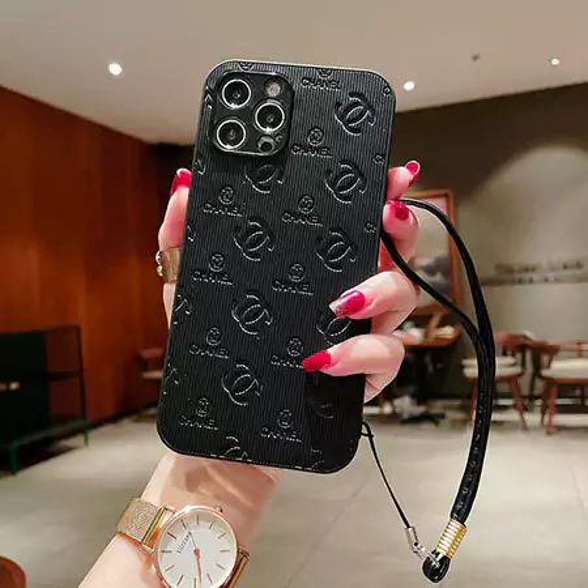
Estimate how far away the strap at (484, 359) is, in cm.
25.0
